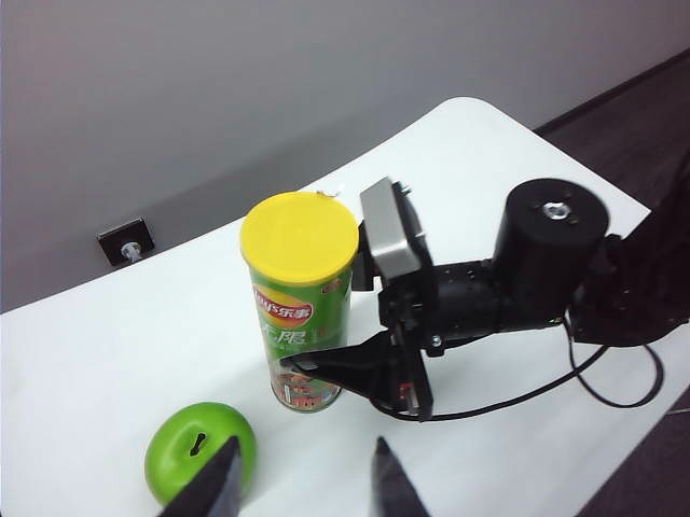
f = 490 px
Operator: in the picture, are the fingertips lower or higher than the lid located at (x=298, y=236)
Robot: lower
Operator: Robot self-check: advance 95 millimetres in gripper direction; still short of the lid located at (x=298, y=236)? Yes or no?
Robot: yes
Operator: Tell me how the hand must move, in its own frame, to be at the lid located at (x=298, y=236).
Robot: left 27 millimetres / down 52 millimetres / forward 201 millimetres
